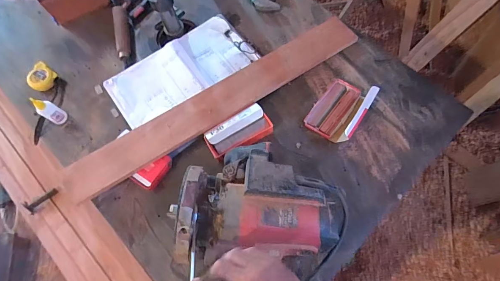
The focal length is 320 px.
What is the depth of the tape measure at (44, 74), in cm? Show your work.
Edges: (49, 67), (33, 89)
Physical span: about 6.4 cm
Span in the image = sqrt((49 - 33)^2 + (89 - 67)^2) = 27 px
Depth = focal length * physical span / span in the image = 320 * 6.4 / 27 = 75.9 cm
